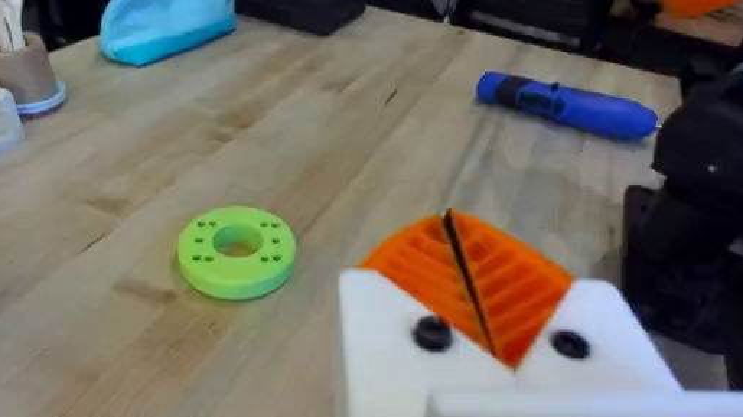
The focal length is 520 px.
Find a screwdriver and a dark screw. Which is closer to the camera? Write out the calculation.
Screwdriver: pixel (610, 116), depth ≈ 59.9 cm
Dark screw: pixel (430, 331), depth ≈ 11.0 cm
Comparison: 11.0 < 59.9
Closer: dark screw
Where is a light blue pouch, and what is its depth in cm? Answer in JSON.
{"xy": [168, 13], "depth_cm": 69.0}
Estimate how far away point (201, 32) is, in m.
0.729
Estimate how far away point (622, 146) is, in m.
0.611
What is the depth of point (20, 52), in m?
0.518
